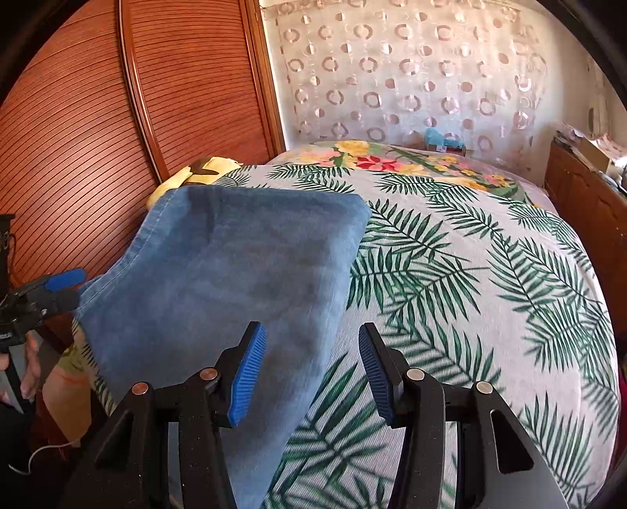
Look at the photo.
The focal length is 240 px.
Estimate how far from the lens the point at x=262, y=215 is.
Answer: About 21 centimeters.
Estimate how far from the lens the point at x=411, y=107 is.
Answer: About 153 centimeters.
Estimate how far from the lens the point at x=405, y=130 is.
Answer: About 169 centimeters.
